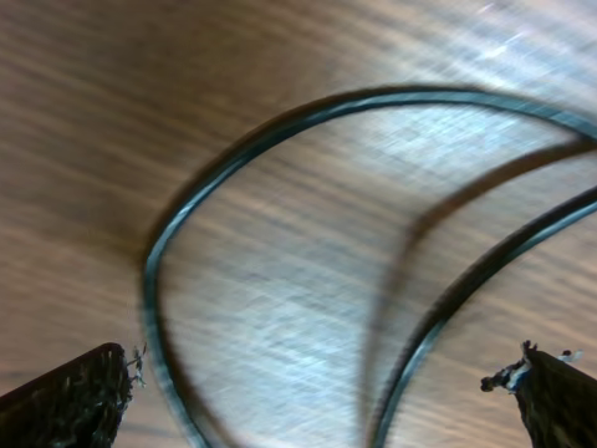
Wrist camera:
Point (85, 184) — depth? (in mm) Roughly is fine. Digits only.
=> 109
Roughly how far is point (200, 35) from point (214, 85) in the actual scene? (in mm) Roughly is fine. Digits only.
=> 11
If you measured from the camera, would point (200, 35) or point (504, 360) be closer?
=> point (200, 35)
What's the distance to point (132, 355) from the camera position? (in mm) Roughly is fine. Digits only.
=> 127
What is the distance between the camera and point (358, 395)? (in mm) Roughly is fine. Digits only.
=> 129
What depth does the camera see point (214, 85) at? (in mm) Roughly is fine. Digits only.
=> 99
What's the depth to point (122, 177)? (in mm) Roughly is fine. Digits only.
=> 108
